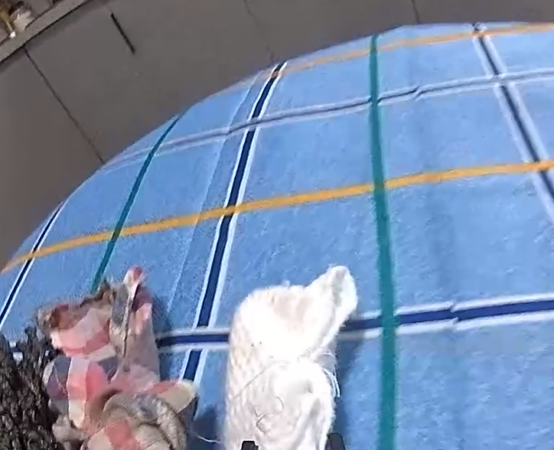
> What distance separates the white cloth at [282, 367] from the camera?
0.132m
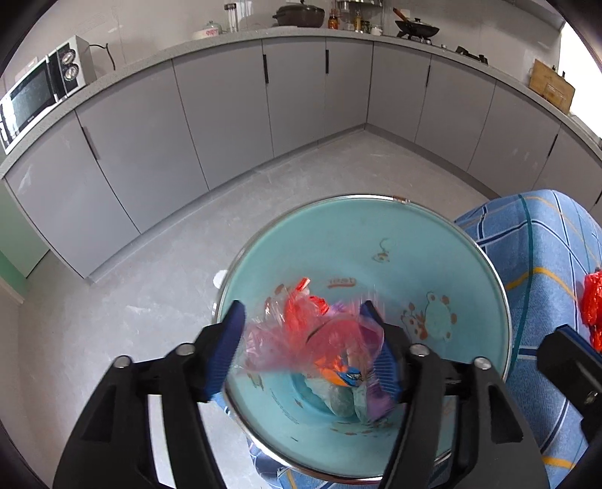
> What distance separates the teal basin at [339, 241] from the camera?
0.232m
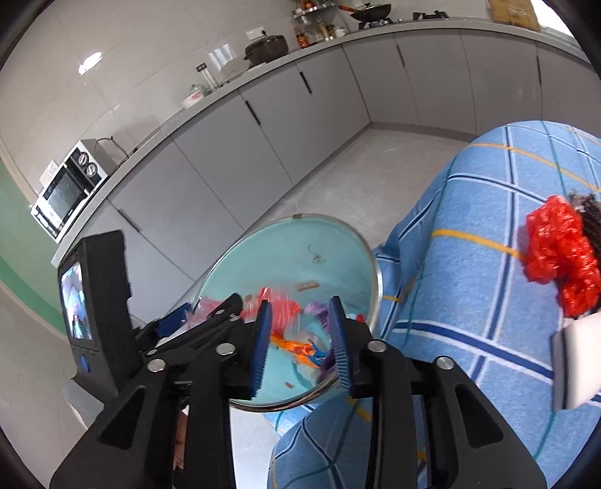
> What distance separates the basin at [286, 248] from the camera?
0.316m
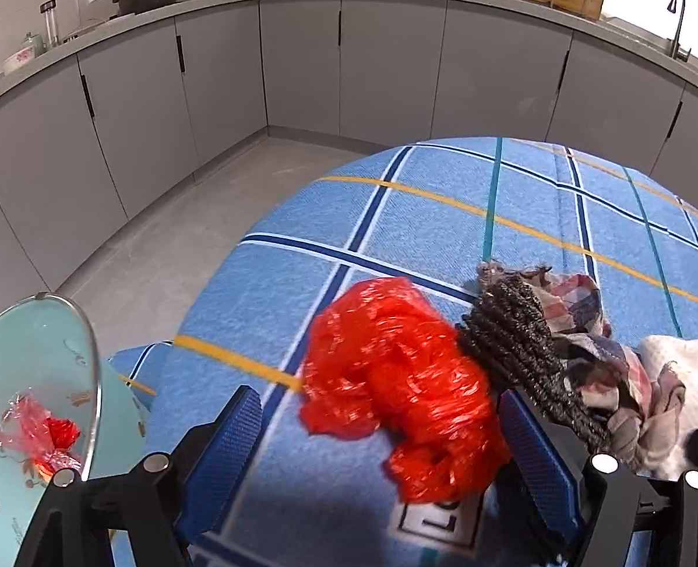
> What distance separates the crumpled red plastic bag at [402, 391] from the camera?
0.117m
